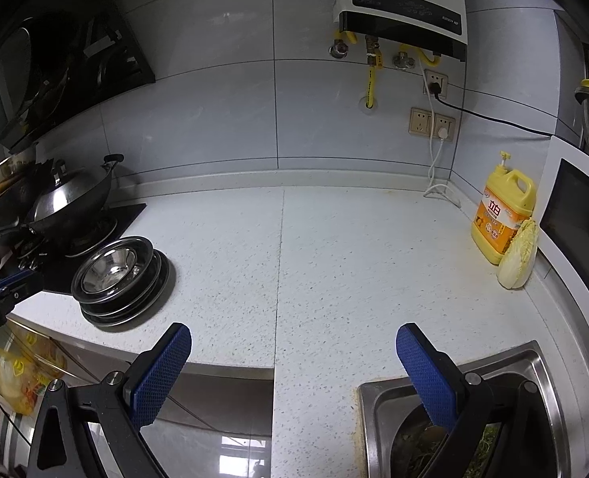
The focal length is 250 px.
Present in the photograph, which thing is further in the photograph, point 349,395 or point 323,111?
point 323,111

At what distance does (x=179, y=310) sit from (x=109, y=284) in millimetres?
166

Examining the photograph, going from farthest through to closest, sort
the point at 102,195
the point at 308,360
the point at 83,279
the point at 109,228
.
the point at 109,228 → the point at 102,195 → the point at 83,279 → the point at 308,360

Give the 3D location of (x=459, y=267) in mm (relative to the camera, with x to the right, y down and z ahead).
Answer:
(348, 53, 437)

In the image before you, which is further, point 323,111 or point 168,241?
point 323,111

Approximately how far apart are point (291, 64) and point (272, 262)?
515mm

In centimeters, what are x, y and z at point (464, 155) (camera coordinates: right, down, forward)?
(53.4, -27.3, 61.4)

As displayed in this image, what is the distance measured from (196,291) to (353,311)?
0.855ft

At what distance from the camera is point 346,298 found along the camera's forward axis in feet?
1.246

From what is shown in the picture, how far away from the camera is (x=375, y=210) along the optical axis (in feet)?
2.032

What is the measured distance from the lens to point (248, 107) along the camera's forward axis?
60.4cm

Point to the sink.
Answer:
(417, 422)

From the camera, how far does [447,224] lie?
57.0cm

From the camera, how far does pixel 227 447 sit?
0.710 m

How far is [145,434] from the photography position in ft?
2.272

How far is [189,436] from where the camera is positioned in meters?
0.729

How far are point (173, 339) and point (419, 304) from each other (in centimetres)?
38.2

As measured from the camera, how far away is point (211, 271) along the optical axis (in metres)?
0.432
